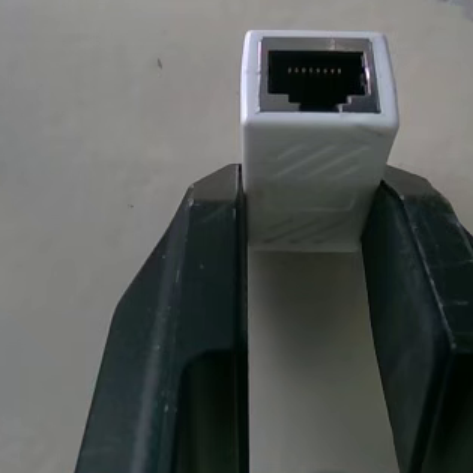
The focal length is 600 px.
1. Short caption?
Gripper holding a white Ethernet coupler
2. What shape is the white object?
Rectangular box
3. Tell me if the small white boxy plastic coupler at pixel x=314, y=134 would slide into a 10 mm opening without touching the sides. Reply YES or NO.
NO.
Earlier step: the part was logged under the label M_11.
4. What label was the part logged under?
M_11
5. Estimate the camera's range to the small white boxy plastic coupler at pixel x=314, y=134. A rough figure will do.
80 mm.
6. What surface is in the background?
It is a plain, light grayish-beige surface with a few tiny dark specks.
